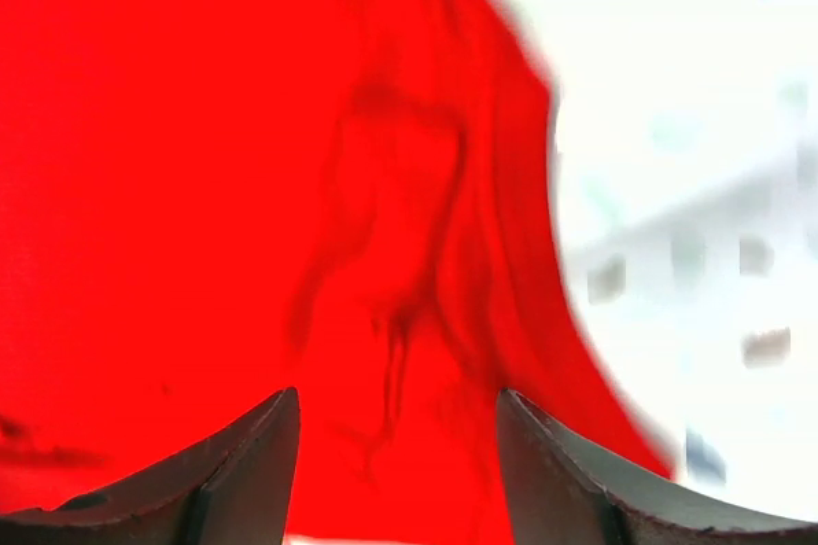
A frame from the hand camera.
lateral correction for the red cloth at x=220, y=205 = left
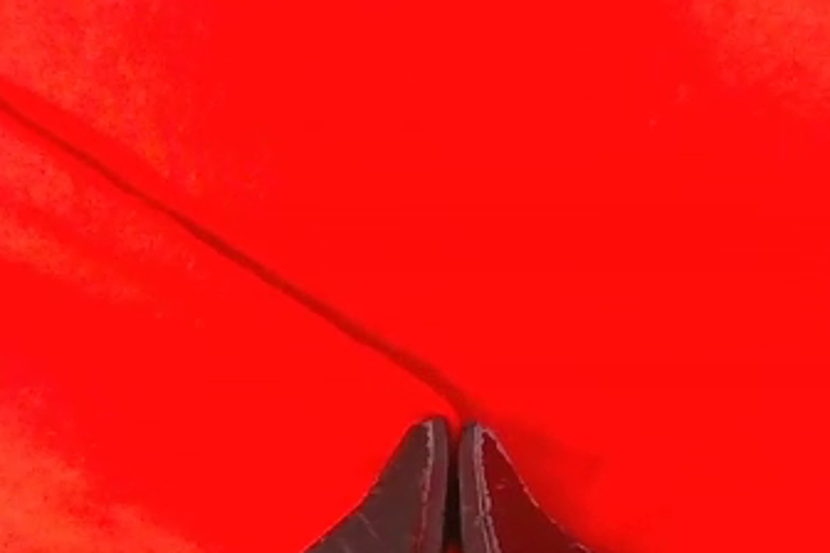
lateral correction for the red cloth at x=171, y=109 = left
